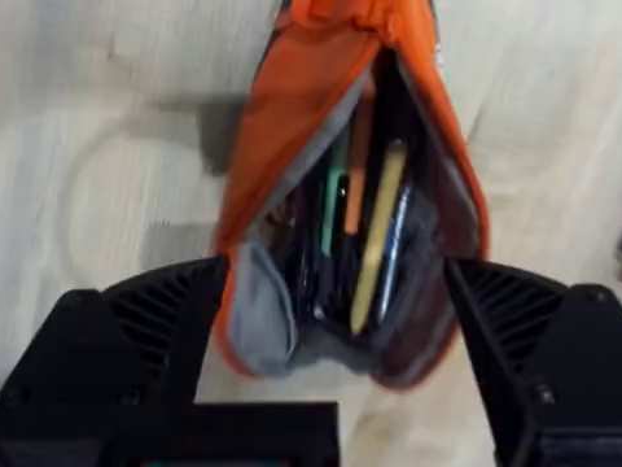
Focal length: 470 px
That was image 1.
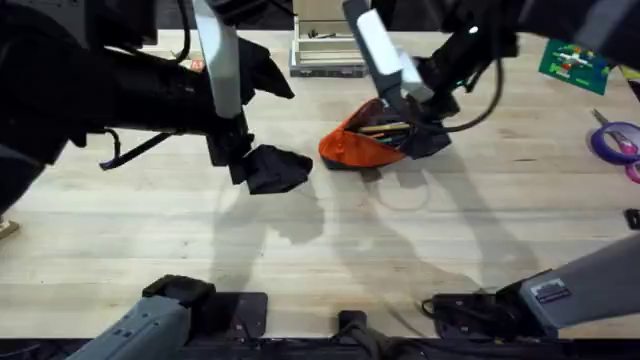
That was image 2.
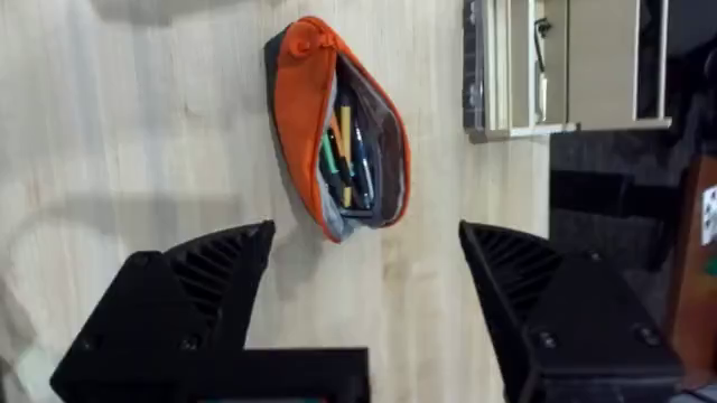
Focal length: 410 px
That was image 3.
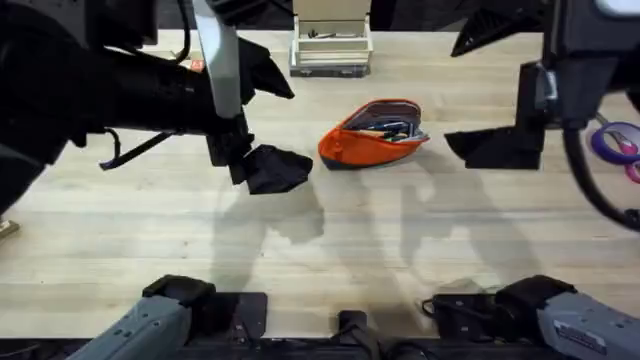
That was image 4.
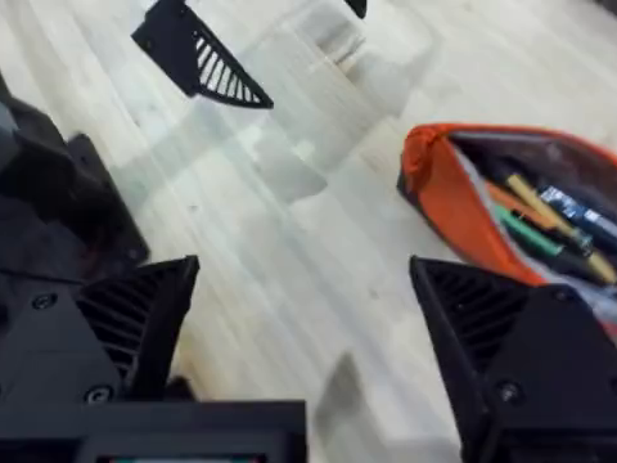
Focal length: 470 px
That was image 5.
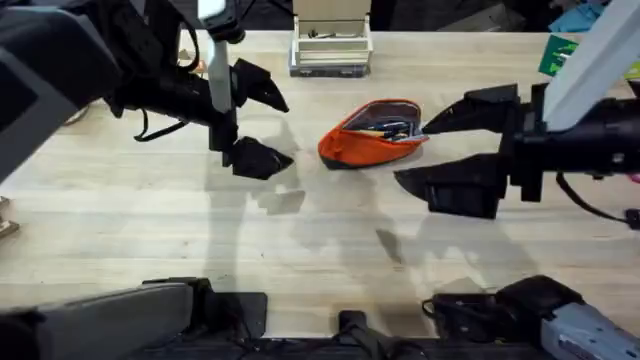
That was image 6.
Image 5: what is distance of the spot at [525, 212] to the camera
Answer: 38.3cm.
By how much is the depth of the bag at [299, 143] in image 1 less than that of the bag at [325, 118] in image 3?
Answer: 18.0cm.
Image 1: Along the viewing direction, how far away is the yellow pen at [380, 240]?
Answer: 26.2cm.
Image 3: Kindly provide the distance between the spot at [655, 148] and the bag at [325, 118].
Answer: 262.3cm.
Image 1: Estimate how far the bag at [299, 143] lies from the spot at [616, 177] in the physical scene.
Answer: 24.4cm.
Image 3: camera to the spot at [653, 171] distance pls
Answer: 236.0cm.
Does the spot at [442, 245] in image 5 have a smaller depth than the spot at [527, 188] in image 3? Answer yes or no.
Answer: Yes.
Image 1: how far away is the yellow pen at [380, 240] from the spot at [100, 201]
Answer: 16.4cm.
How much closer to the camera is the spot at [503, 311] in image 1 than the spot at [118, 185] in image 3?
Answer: 23.5cm.
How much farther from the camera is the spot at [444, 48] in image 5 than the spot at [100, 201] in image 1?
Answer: 21.5cm.
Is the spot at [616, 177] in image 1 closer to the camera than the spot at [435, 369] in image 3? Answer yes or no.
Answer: Yes.
